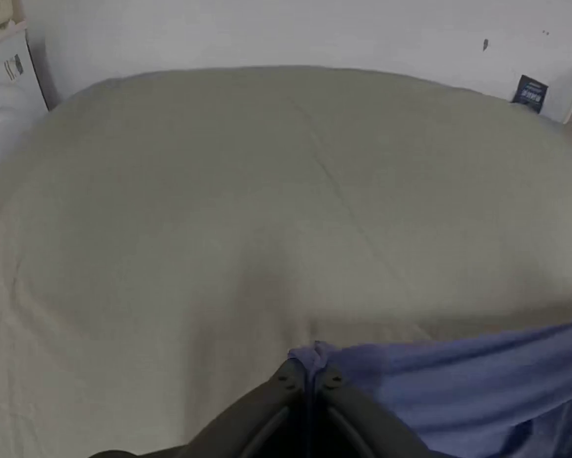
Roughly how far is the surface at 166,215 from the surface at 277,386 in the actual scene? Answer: roughly 27.9 cm
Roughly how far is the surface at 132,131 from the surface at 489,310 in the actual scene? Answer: roughly 63.1 cm
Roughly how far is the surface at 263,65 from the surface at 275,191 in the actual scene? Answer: roughly 69.3 cm
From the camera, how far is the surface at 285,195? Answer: Depth: 33.7 cm.
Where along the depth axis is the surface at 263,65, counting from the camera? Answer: The depth is 82.4 cm.
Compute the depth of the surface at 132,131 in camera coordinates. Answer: The camera is 47.7 cm from the surface at 132,131.
